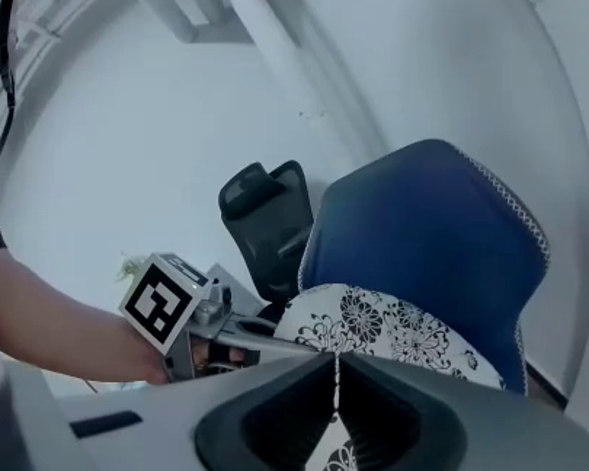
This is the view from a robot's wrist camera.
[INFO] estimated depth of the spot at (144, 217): 131.9 centimeters.
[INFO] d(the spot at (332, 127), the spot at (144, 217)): 129.6 centimeters.
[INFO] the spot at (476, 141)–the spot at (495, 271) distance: 27.8 centimeters.
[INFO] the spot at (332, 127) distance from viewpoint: 62.2 centimeters.
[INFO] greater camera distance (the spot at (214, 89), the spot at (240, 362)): The spot at (214, 89).
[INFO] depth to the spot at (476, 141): 33.0 centimeters.
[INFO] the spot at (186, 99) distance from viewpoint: 113.9 centimeters.
